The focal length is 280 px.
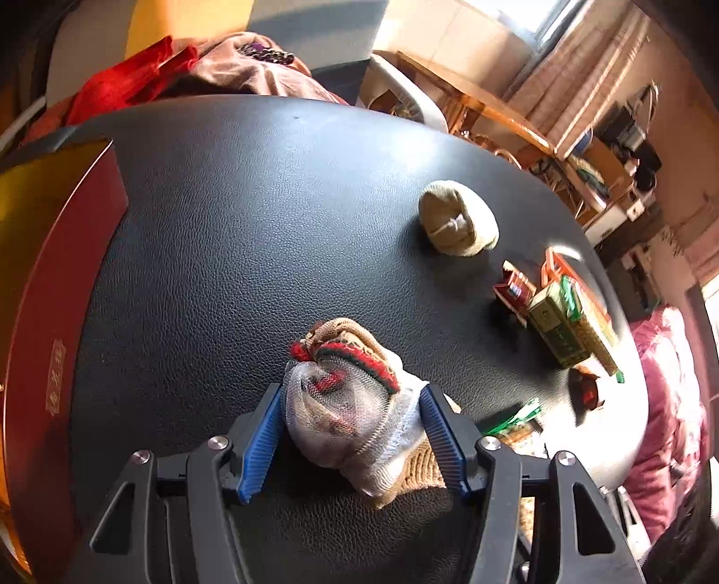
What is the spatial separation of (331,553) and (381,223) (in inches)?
8.20

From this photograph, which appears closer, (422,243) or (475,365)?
(475,365)

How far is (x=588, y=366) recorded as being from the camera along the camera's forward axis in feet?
0.675

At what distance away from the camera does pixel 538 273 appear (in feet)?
0.833

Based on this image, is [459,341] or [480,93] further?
[480,93]

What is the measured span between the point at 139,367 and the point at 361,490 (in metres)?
0.118

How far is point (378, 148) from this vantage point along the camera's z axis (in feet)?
0.863

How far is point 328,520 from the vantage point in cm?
9.4

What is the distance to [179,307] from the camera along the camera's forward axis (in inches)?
4.84

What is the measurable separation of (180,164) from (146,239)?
0.266 feet

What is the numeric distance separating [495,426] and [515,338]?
0.242 ft

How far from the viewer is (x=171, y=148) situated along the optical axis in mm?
181

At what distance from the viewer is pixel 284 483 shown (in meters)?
0.098

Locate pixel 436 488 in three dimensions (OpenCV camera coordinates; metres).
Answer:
(0.042, 0.102, 0.115)

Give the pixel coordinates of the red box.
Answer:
(56, 279)

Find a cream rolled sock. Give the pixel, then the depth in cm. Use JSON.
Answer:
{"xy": [458, 218], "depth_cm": 17.7}

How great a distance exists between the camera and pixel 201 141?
0.639 ft

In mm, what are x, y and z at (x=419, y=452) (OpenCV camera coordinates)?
(29, 75, 114)

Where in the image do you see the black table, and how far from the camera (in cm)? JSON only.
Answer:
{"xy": [246, 234], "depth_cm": 15.9}
